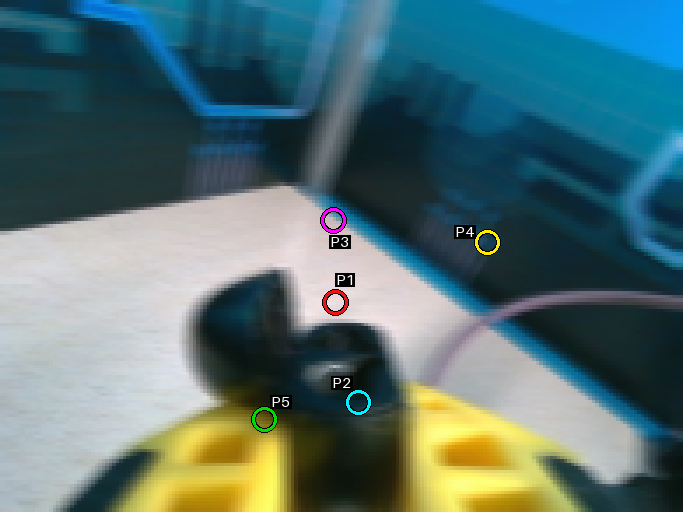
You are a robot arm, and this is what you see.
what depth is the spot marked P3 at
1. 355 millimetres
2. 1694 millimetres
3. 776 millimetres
3.
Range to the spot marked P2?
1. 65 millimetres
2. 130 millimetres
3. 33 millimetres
1.
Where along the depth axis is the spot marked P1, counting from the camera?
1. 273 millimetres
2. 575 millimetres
2.
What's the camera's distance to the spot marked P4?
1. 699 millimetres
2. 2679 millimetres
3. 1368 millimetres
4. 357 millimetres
1.
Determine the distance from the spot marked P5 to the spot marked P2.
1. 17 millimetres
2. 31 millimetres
1.
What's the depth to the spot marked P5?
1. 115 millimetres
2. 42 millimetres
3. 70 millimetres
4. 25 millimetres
3.
